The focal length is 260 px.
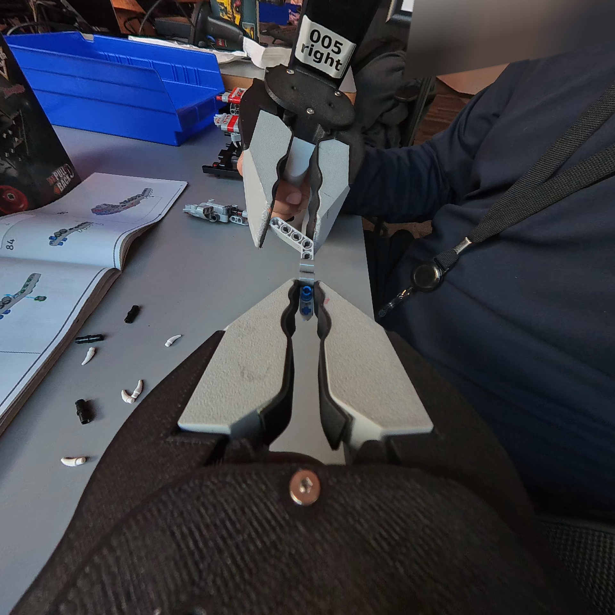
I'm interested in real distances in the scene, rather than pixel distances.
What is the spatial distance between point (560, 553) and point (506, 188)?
0.930 ft

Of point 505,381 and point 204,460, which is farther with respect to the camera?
point 505,381

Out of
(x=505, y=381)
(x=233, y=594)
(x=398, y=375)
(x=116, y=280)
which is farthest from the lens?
(x=116, y=280)

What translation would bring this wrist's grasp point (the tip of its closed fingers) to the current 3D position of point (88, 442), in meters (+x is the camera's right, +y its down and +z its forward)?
(-0.131, 0.096, 0.002)

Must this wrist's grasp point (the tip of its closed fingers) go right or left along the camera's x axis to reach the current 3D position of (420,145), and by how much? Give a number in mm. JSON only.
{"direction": "right", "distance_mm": 165}

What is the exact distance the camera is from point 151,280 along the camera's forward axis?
242mm

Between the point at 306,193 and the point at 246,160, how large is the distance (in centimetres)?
8.3

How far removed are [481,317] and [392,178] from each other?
0.716 ft

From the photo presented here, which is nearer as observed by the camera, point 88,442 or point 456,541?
point 456,541

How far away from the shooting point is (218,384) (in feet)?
0.246

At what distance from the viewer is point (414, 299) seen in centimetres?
28.1

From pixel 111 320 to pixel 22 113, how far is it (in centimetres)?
24.8

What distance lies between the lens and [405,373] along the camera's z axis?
0.259 feet

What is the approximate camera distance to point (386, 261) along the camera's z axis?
412 mm

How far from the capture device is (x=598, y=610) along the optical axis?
152mm

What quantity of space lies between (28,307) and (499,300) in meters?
0.373

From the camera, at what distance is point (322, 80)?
207 mm

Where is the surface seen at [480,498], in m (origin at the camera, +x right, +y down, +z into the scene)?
(0.035, 0.038, 0.052)

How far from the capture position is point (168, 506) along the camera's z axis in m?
0.047

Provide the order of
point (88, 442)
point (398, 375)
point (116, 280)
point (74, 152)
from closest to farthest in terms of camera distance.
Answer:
point (398, 375)
point (88, 442)
point (116, 280)
point (74, 152)

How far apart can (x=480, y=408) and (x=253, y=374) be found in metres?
0.237

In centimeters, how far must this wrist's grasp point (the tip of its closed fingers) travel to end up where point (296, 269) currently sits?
12.4

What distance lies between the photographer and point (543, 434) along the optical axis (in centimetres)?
20.4

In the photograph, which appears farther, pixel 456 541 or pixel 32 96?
pixel 32 96

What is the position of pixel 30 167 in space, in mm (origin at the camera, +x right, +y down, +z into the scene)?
(-294, -148, 274)

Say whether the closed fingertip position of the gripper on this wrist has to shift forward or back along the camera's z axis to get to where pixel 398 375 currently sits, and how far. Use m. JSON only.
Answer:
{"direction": "back", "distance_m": 0.074}

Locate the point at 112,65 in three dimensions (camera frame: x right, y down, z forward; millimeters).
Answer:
(-276, -344, 366)
